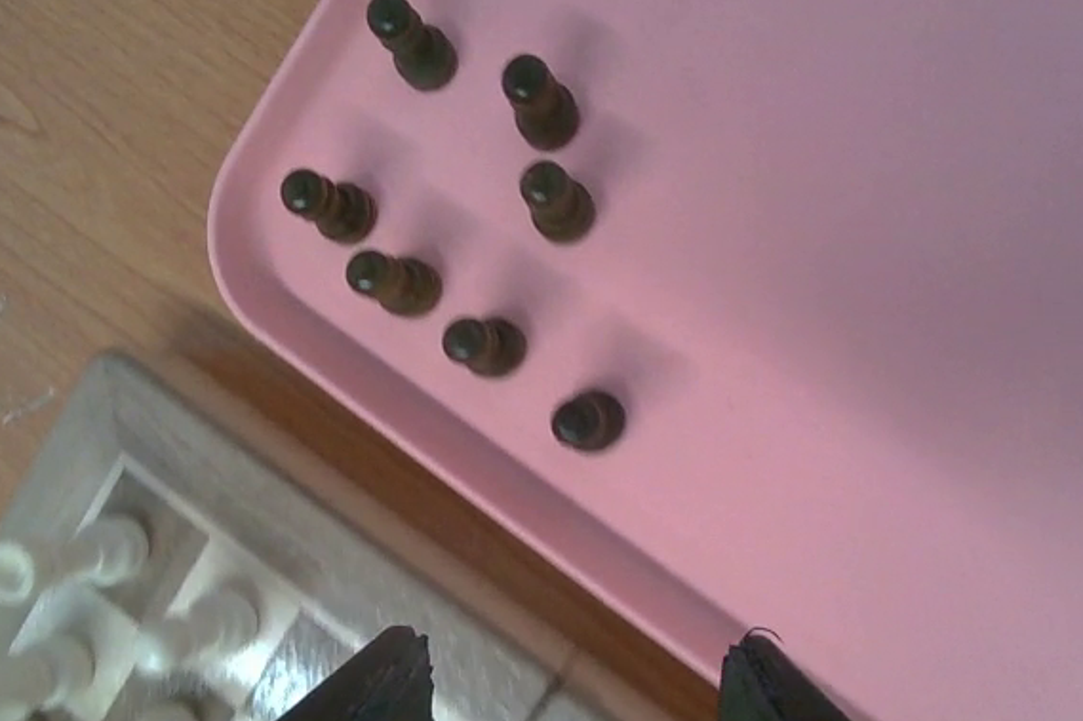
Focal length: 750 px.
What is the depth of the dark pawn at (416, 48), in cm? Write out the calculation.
Physical span ~ 2.6 cm
Edge pixels: (370, 2), (448, 80)
Span in pixels = sqrt((448 - 370)**2 + (80 - 2)**2) = 110 px
Depth = focal length * physical span / span in pixels = 750 * 2.6 / 110 = 17.7 cm
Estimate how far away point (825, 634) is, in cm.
17.4
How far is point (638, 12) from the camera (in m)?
0.183
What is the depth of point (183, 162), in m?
0.210
